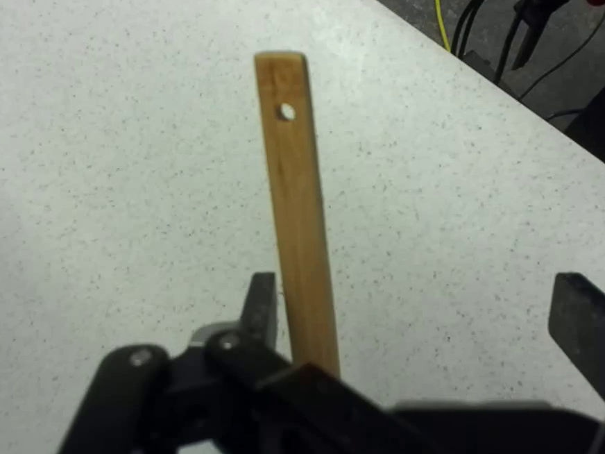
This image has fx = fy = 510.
Which has the larger distance to the camera, the spot at (402, 128) or the spot at (521, 433)?
spot at (402, 128)
Determine whether the spot at (357, 41) is located at a distance greater than 700 mm from the camera. True or false?
false
How far from the camera would you say the spot at (433, 198) is (mm)? Just the number.
281
what is distance of the spot at (359, 340) to the camera
Answer in mm. Just the number.
287
How far from the spot at (402, 128) is the spot at (521, 433) (mm)? Just the number.
222
The spot at (31, 337) — depth (mm)? Just the number.
343
